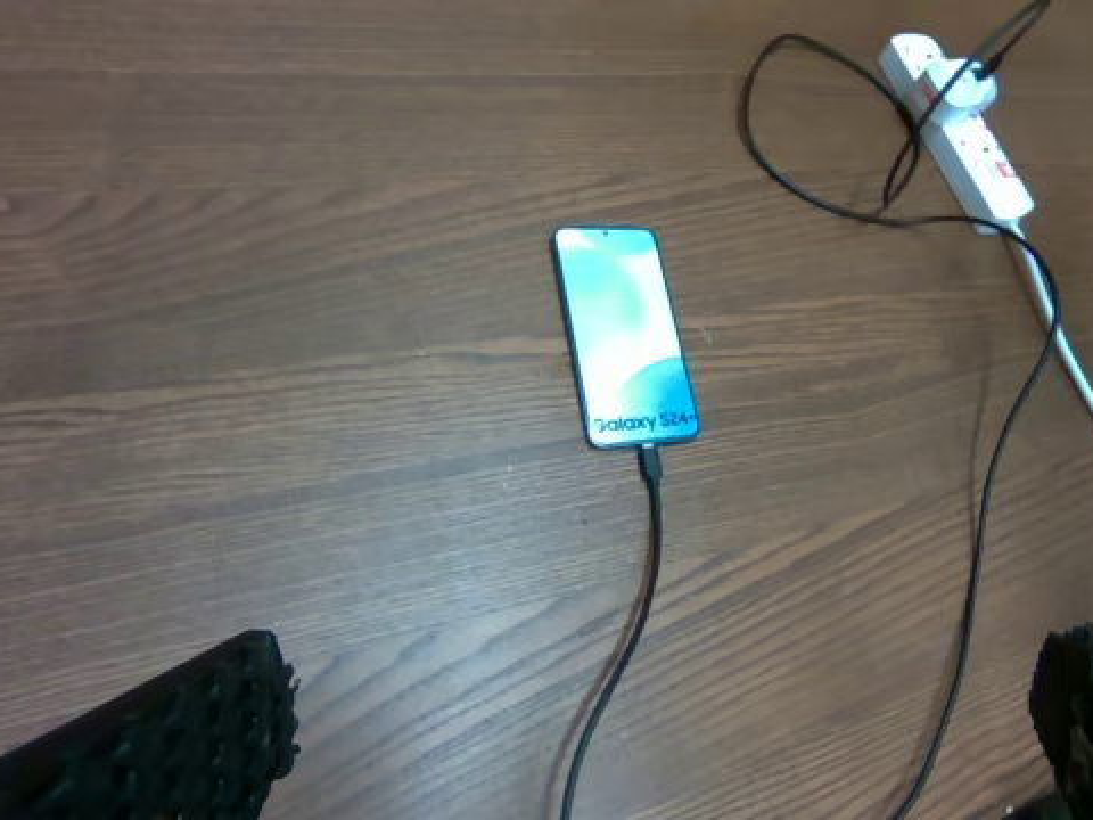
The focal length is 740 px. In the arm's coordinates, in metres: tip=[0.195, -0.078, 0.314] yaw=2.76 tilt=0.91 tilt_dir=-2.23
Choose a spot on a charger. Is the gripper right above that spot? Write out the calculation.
Charger: at (654, 536)
Where the gripper would land: (427, 712)
Error right in the picture: about 0.121 m
Error up in the picture: about 0.102 m
Picture right, in the arm's axes = (cos(yaw), sin(yaw)) = (cos(2.76), sin(2.76)) = (-0.928, 0.372)
Picture up, in the arm's axes = (-sin(yaw), cos(yaw)) = (-0.372, -0.928)
Move = error right * picture right + error up * picture up = 0.121 * (-0.928, 0.372) + 0.102 * (-0.372, -0.928) = (-0.150, -0.050) m
Target = tip + move = (0.195, -0.078) + (-0.150, -0.050) = (0.045, -0.128) m
Distance to move = sqrt((-0.150)^2 + (-0.050)^2) = 0.158 m
Lined up (within 0.02 m)? 0.158 >= 0.02, so no
